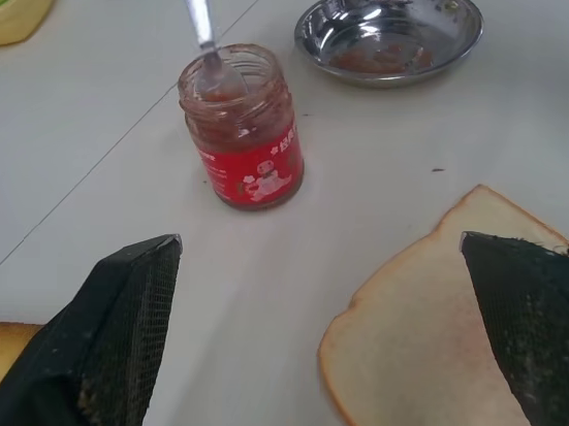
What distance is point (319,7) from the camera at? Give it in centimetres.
34.0
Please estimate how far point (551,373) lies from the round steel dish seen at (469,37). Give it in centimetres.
29.1
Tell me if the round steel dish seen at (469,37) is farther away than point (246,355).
yep
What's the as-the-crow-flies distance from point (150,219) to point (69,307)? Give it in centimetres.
19.7
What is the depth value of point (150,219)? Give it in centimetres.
25.6
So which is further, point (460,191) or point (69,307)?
point (460,191)
